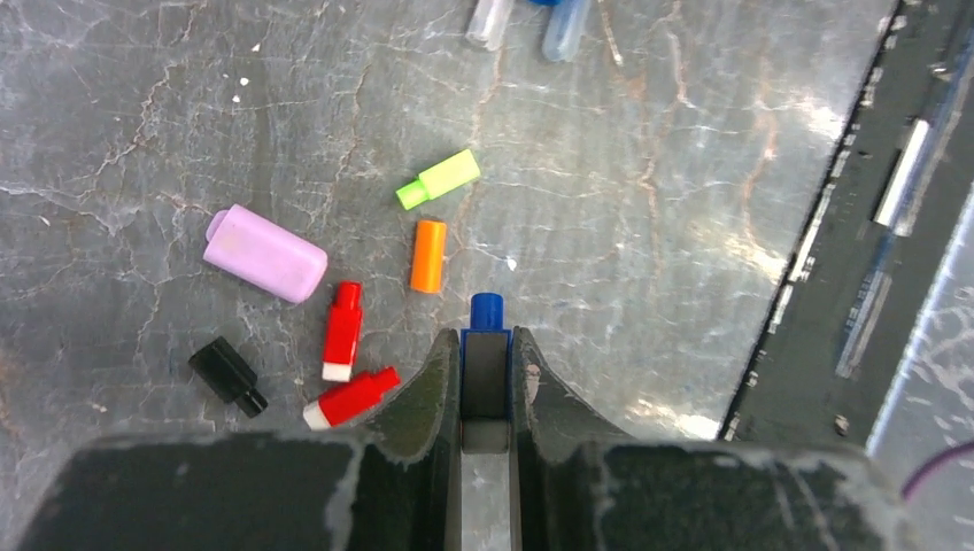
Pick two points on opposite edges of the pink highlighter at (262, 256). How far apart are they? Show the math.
True size ≈ 2.3 cm
Edge pixels: (250, 282), (278, 226)
Size in pixels = sqrt((278 - 250)^2 + (282 - 226)^2) = 63 px
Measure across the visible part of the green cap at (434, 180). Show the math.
True size ≈ 3.5 cm
Edge pixels: (399, 199), (474, 161)
Size in pixels = sqrt((474 - 399)^2 + (199 - 161)^2) = 84 px
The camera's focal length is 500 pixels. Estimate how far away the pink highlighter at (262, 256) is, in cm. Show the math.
Distance = focal length * true size / size in pixels = 500 * 2.3 / 63 = 18.3 cm
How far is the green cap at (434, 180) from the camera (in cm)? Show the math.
Distance = focal length * true size / size in pixels = 500 * 3.5 / 84 = 20.8 cm
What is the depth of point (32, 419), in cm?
18.2
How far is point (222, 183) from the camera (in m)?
0.190
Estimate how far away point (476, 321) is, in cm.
12.9
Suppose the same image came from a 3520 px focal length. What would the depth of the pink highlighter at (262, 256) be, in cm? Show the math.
Distance = focal length * true size / size in pixels = 3520 * 2.3 / 63 = 128.5 cm
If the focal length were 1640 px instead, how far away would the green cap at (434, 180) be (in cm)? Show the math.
Distance = focal length * true size / size in pixels = 1640 * 3.5 / 84 = 68.3 cm
